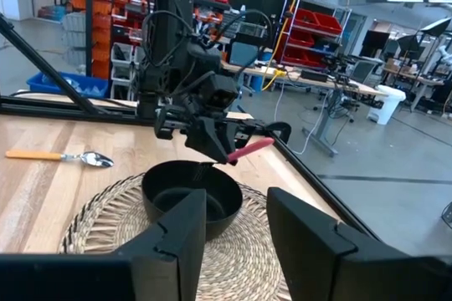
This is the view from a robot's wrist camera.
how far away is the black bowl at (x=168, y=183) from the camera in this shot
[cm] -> 48.2
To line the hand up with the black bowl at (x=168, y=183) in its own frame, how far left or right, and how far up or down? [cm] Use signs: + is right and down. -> (-8.5, 16.6)
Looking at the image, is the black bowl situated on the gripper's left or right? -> left
